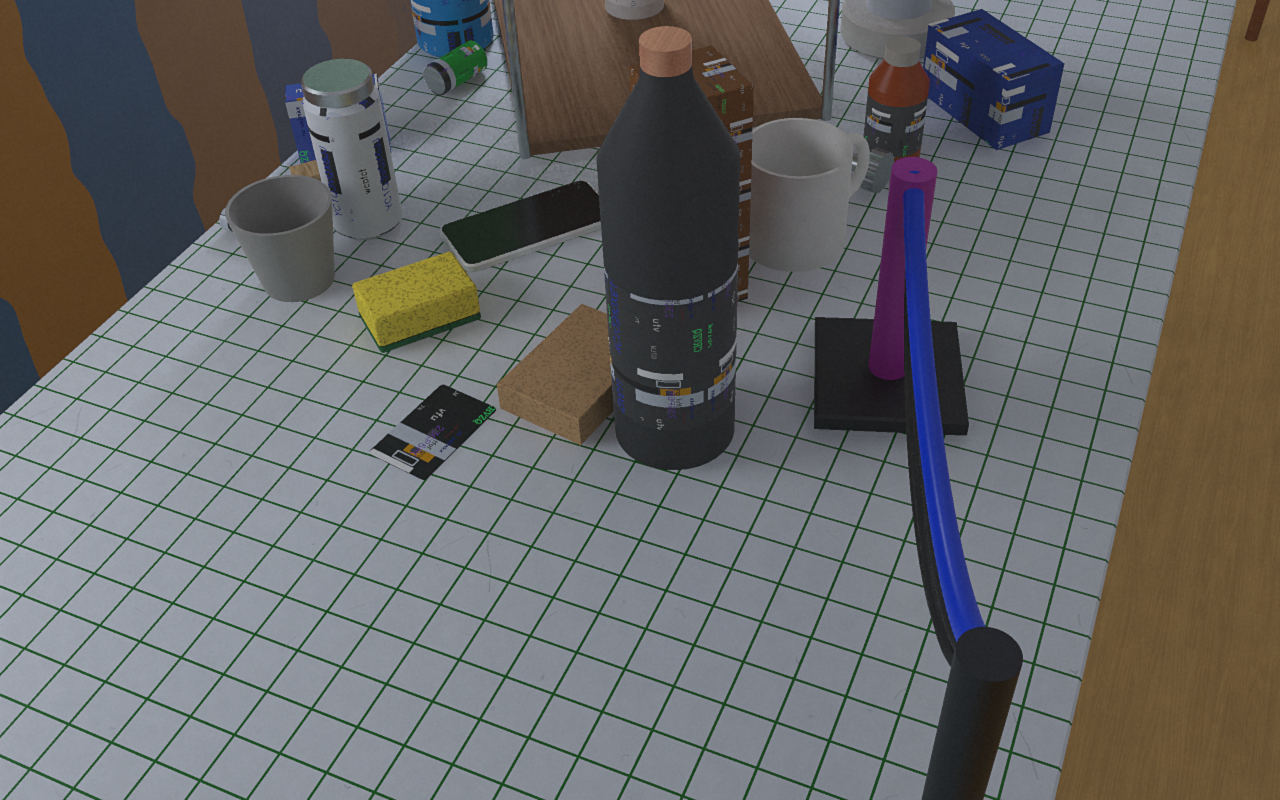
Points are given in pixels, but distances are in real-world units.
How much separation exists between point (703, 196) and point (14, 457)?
55.7 centimetres

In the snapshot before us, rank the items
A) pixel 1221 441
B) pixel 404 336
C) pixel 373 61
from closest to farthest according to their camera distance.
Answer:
pixel 404 336, pixel 373 61, pixel 1221 441

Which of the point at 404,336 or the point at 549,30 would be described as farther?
the point at 549,30

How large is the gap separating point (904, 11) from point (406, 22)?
84.9 centimetres

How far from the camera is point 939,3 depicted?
1.34m

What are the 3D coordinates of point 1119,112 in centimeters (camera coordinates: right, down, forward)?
(46.0, -27.6, 123.7)

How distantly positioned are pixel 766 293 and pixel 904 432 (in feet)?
0.62

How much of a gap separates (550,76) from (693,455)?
0.55m

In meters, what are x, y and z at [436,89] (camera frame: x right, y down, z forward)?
(-0.205, -0.313, 1.301)

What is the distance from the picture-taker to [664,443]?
899 millimetres

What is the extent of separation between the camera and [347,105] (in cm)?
103.8

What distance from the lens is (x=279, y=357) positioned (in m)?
1.02

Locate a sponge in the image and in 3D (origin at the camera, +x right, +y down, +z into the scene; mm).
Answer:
(416, 301), at (-175, -77, 1011)

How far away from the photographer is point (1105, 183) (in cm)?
115.3

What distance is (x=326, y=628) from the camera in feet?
2.71

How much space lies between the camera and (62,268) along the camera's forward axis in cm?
138.9

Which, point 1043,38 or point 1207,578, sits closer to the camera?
point 1043,38

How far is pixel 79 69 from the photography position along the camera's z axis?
4.399ft
